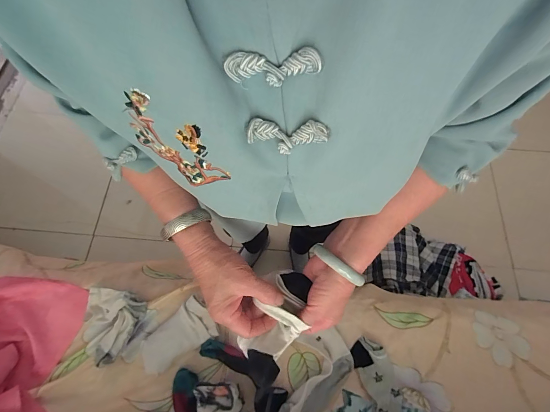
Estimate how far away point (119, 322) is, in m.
0.589
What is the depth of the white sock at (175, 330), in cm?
62.2
